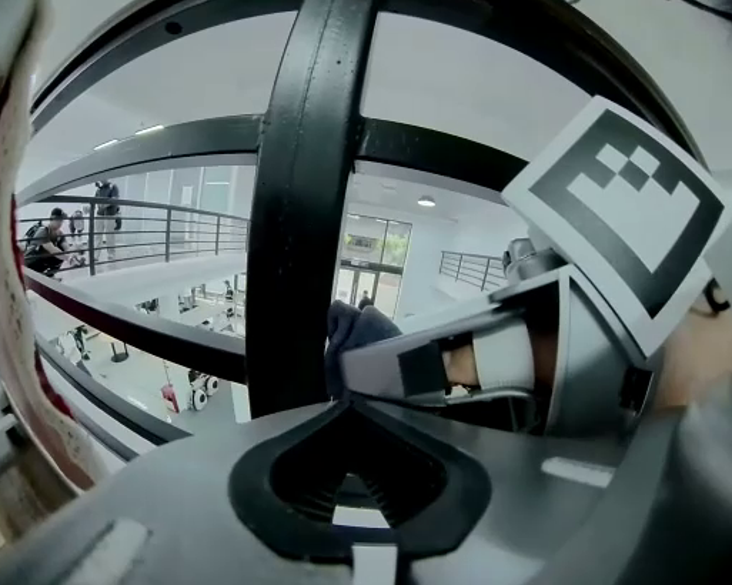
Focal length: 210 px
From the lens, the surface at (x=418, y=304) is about 7.74 meters away.
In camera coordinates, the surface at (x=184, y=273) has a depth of 2.62 meters.
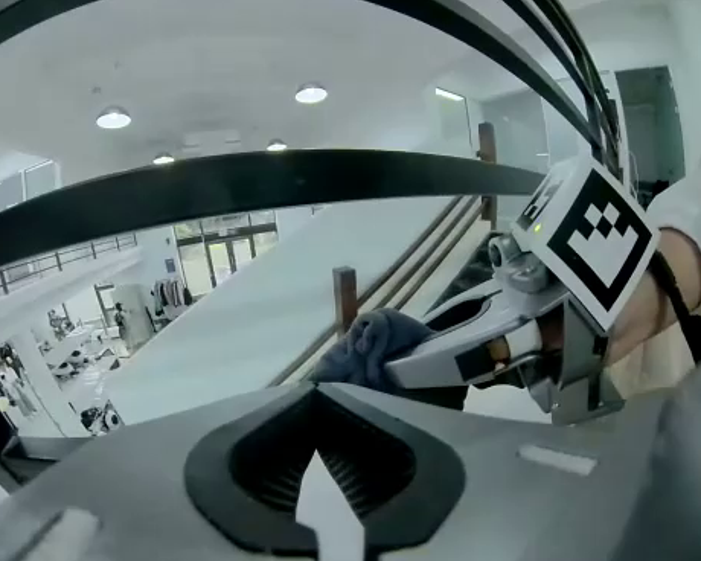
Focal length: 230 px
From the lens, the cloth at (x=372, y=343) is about 0.18 meters away.
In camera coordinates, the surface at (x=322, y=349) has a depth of 1.85 meters.
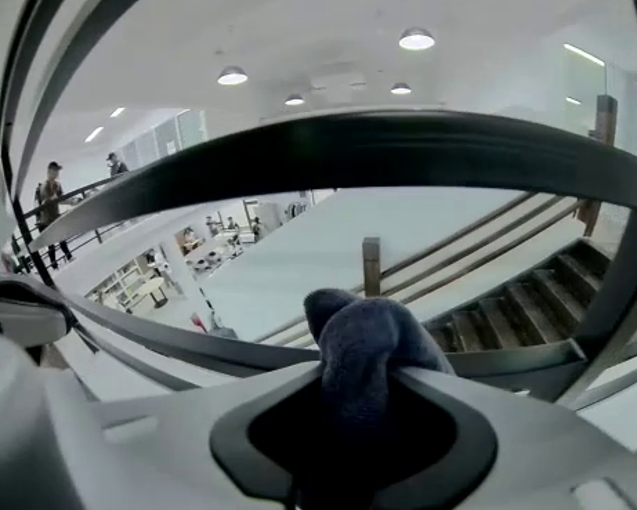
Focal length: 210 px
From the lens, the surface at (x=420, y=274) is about 1.57 meters away.
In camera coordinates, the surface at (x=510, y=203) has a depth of 1.10 meters.
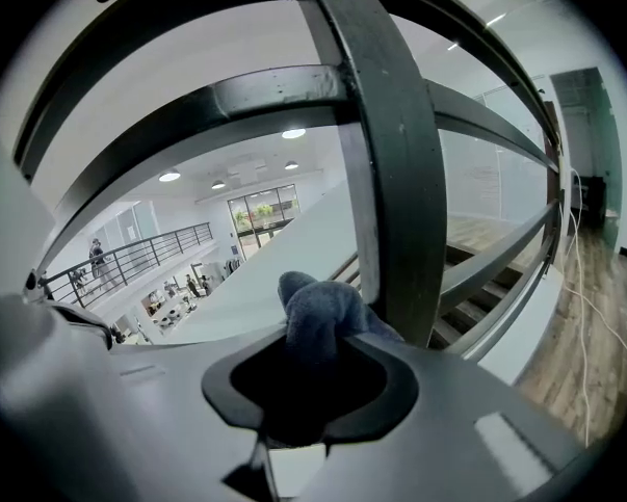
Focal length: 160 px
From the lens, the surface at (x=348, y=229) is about 1.57 meters away.
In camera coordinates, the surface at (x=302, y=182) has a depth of 6.84 meters.
